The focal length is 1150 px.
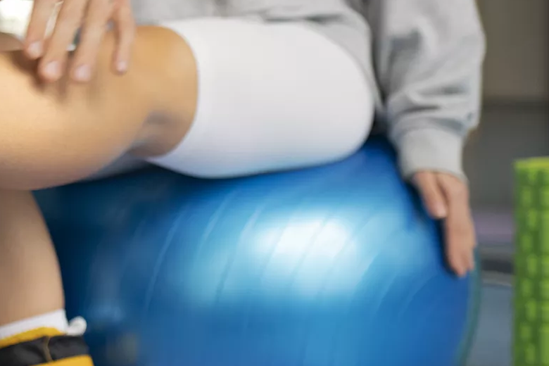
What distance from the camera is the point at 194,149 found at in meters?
1.12

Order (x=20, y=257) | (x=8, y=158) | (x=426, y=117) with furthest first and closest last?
(x=426, y=117), (x=20, y=257), (x=8, y=158)

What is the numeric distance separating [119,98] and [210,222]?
0.28m

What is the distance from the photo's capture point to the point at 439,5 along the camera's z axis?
1.36 m

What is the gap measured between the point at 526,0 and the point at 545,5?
17cm

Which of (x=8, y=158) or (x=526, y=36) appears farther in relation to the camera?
(x=526, y=36)

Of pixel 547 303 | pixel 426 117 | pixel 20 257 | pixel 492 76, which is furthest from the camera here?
pixel 492 76

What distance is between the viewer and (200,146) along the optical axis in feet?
3.67

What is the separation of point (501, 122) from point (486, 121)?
0.77 ft

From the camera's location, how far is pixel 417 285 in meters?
1.27

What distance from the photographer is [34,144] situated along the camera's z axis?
2.86ft

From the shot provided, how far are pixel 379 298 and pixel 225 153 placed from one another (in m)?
0.23

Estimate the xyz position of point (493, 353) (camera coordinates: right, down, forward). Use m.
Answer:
(0.35, 0.27, 1.90)

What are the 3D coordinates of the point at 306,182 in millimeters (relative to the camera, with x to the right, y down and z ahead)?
(34, -1, 1253)

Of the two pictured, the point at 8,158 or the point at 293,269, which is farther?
the point at 293,269

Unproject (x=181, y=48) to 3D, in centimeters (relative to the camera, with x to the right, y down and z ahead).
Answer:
(-9, -12, 106)

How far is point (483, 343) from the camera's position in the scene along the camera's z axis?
1.97 meters

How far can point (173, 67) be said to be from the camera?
103 centimetres

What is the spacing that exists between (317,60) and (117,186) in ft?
0.83

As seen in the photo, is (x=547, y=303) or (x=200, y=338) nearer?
(x=200, y=338)

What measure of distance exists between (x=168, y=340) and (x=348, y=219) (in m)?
0.23

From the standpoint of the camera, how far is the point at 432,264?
1.29m

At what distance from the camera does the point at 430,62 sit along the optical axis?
52.6 inches
